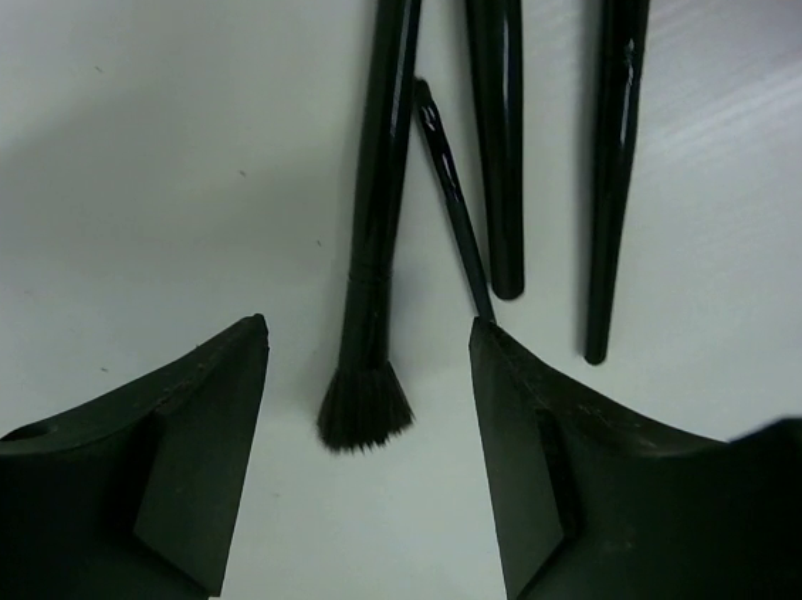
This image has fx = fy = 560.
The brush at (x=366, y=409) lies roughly 6.9cm from the fingertips.
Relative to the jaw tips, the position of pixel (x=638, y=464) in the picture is lower.
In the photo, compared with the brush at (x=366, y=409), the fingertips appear higher.
